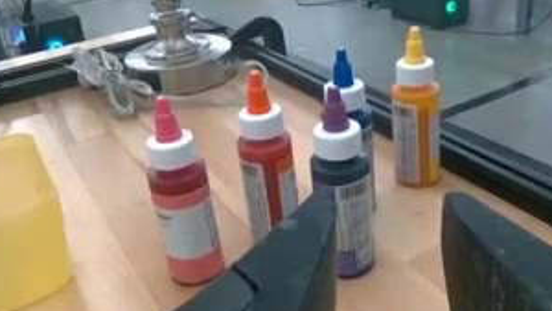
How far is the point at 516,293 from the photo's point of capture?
7.2cm

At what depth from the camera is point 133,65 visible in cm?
70.9

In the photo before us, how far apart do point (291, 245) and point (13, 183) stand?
41.6cm

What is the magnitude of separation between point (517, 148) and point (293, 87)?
6.889 feet

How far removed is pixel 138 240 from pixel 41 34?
8.150ft

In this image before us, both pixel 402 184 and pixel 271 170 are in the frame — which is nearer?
pixel 271 170

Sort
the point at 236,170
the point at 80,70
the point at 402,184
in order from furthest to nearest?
the point at 80,70 > the point at 236,170 > the point at 402,184

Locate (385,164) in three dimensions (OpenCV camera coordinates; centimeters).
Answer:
(9.1, 0.7, 48.8)

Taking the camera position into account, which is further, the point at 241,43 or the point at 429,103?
the point at 241,43

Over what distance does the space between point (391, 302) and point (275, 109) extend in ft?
0.446

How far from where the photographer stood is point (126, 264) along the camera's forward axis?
1.360 ft

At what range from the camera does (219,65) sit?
0.686 m

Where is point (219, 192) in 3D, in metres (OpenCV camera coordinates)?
(-0.044, 0.029, 0.479)

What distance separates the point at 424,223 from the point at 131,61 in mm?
443

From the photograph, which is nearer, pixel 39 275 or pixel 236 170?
pixel 39 275

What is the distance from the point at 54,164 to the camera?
56.3 cm

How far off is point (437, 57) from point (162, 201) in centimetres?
335.3

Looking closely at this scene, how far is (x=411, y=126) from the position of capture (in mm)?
433

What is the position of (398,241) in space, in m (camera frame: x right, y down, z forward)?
(0.083, 0.058, 0.396)

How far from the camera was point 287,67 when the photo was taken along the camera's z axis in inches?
26.55

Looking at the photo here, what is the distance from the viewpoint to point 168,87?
26.54 inches

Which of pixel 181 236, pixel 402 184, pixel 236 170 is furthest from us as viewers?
pixel 236 170

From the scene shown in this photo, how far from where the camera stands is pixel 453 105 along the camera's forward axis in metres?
2.911
